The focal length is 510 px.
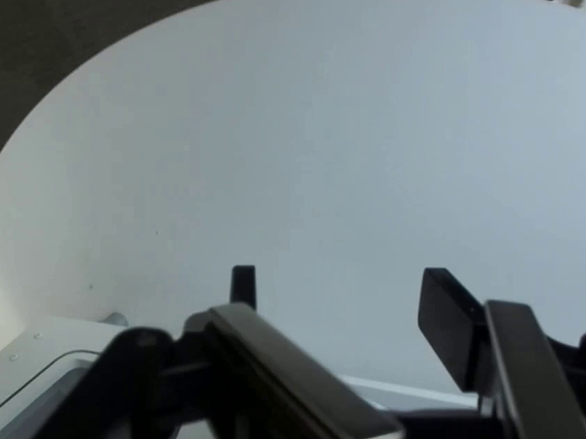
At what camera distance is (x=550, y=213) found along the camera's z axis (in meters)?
0.406

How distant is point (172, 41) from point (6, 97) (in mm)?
1206

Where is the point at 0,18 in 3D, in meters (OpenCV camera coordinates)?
(-0.770, -0.531, 1.291)

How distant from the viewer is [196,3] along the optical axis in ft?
3.814

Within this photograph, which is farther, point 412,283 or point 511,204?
point 412,283

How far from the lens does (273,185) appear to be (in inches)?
17.76

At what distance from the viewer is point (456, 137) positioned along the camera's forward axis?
402 mm

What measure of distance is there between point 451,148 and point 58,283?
1.429 feet

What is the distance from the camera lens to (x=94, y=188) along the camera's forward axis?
0.500 meters

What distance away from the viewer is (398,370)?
490mm

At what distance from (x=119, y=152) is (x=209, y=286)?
0.158 metres

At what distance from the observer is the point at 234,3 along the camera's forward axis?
0.403 m

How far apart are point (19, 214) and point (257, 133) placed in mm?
294

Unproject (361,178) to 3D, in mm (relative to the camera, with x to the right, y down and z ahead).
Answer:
(56, -34, 430)

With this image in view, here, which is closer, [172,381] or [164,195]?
[172,381]

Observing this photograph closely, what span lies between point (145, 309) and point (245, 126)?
0.777ft

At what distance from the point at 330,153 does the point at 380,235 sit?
0.083 meters

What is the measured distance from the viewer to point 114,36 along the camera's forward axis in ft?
4.062

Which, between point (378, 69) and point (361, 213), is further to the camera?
point (361, 213)

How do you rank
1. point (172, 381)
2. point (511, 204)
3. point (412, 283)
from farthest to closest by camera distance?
point (412, 283), point (511, 204), point (172, 381)

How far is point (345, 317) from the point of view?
1.583ft

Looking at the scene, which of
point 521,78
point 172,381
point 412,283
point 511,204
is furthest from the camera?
point 412,283

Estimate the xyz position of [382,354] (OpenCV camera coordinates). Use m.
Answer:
(0.083, 0.127, 0.487)
